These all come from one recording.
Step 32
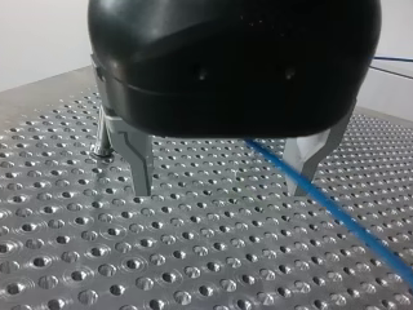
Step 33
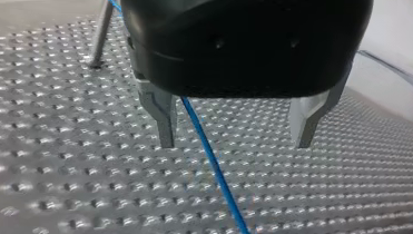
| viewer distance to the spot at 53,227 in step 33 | 19 cm. |
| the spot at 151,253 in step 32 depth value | 21 cm. |
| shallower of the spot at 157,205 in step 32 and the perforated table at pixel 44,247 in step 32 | The perforated table at pixel 44,247 in step 32. |
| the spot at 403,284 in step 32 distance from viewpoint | 25 cm. |
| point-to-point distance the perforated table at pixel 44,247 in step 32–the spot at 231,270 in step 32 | 10 cm. |
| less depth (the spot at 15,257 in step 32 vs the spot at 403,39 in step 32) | The spot at 15,257 in step 32. |
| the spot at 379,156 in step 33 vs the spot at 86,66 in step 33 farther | The spot at 379,156 in step 33. |
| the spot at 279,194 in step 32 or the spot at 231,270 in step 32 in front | The spot at 231,270 in step 32. |
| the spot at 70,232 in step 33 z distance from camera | 19 cm. |
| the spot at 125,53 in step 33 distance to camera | 41 cm. |
